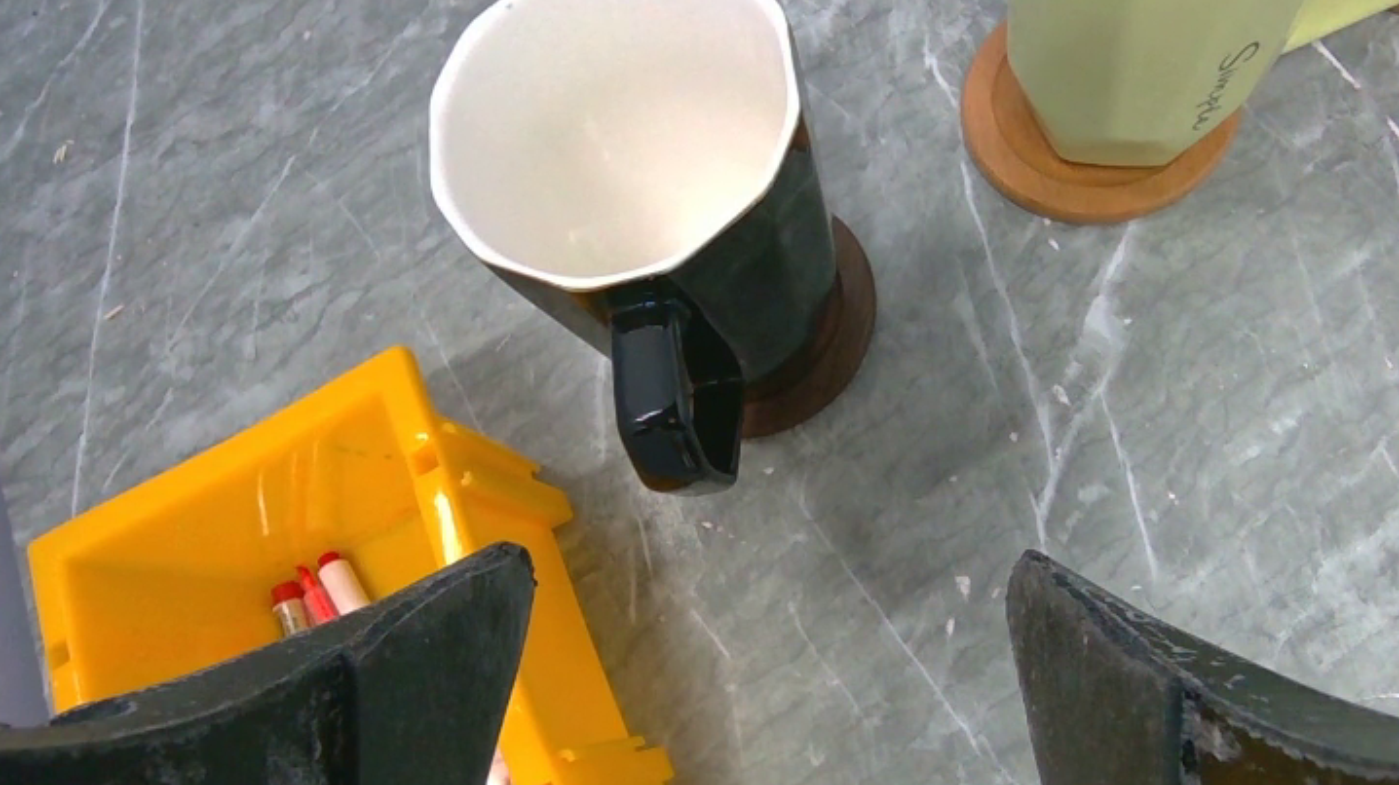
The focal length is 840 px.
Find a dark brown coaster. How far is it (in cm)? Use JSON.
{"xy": [809, 378], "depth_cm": 27.1}
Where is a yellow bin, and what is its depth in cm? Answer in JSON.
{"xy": [355, 476], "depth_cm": 25.1}
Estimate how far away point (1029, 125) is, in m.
0.279
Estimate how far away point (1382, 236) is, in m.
0.259
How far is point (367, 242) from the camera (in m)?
0.327
